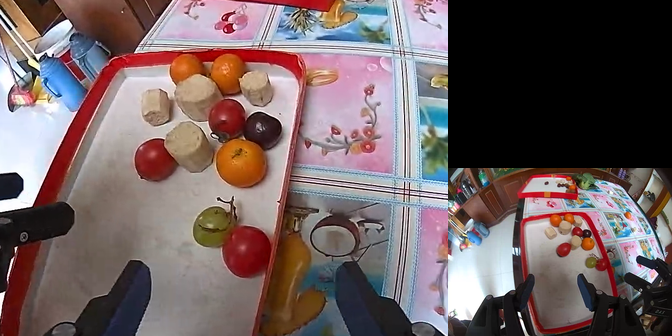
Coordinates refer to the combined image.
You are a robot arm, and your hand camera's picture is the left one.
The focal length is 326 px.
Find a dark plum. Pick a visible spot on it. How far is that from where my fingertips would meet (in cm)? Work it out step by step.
Where the fingertips would meet: at (243, 270), depth ≈ 12.9 cm
Dark plum: at (263, 130), depth ≈ 24.1 cm
Ahead = object depth − fingertip depth = 24.1 − 12.9 = 11.2 cm
Right of the fingertips ≈ 1.6 cm
Down from the fingertips ≈ -7.4 cm
Straight-line distance = √(ahead² + right² + down²) = √(11.2² + 1.6² + (-7.4)²) = 13.5 cm
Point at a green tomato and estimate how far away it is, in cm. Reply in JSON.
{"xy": [212, 226], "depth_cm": 21.2}
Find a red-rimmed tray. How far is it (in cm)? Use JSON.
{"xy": [184, 319], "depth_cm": 20.4}
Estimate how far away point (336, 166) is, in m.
0.24
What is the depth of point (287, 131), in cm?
25.9
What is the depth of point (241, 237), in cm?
19.7
